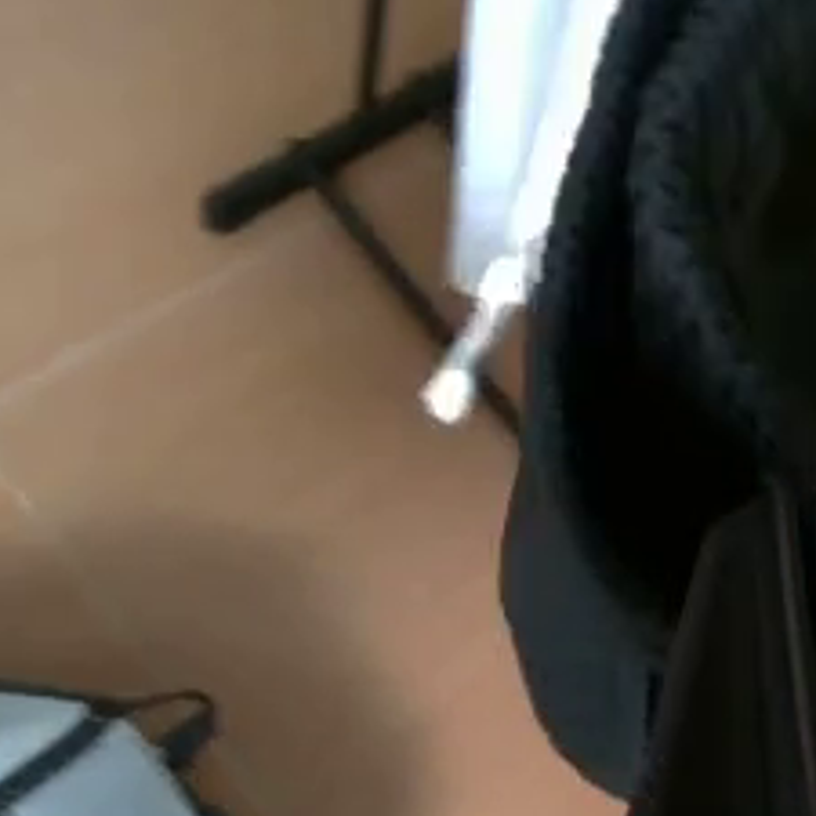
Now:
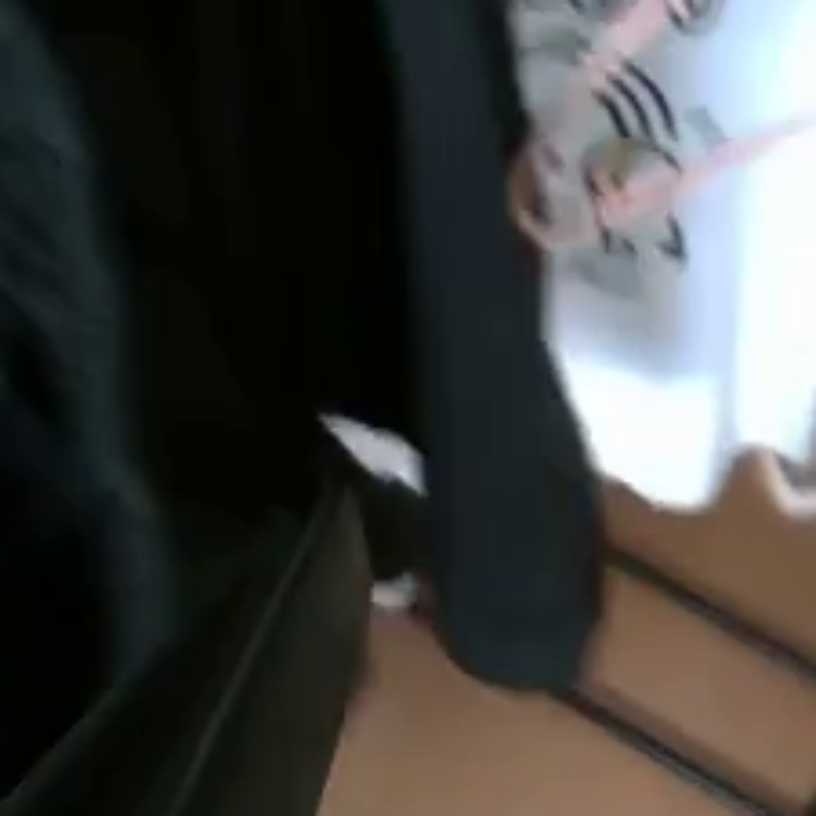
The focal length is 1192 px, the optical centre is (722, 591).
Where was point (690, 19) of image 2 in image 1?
out of view
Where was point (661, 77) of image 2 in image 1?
out of view
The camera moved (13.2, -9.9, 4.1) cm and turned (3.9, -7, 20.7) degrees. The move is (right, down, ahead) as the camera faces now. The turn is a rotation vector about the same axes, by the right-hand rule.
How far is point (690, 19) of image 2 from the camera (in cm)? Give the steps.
Match in image 1: out of view, so can't triangulate
Depth by eye ~ 52.5 cm
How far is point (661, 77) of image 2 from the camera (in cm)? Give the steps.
Match in image 1: out of view, so can't triangulate
Depth by eye ~ 55.4 cm
